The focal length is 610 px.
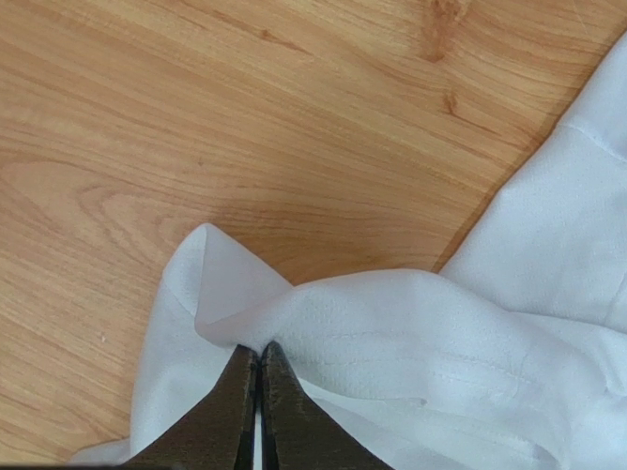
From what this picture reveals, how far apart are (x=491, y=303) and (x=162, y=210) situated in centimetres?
13.1

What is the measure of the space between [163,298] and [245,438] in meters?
0.131

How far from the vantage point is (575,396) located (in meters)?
0.247

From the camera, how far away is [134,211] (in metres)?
0.229

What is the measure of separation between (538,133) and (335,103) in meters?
0.084

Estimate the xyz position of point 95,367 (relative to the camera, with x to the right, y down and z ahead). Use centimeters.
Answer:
(-8.5, 5.1, 22.7)

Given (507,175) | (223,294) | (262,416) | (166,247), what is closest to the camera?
(262,416)

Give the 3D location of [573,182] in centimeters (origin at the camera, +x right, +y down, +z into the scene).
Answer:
(10.5, -2.1, 25.8)

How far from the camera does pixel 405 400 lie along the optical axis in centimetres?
22.9

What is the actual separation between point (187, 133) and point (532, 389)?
0.165 metres

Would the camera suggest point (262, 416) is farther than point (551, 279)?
No

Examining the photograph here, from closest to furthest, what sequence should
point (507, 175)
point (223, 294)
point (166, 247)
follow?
point (223, 294) < point (166, 247) < point (507, 175)

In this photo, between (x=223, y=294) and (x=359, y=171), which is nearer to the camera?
(x=223, y=294)

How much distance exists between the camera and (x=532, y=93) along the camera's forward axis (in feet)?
0.838

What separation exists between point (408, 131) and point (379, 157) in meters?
0.015

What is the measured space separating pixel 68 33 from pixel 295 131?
92 millimetres

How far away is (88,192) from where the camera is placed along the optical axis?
0.741ft

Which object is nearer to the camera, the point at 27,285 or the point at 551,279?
the point at 27,285

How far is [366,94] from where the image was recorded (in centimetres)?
24.4

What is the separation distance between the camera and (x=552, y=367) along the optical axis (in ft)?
0.791

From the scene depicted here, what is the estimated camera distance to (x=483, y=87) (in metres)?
0.252

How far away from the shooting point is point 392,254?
247 mm

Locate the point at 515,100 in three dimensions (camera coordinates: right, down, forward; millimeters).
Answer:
(80, -53, 254)
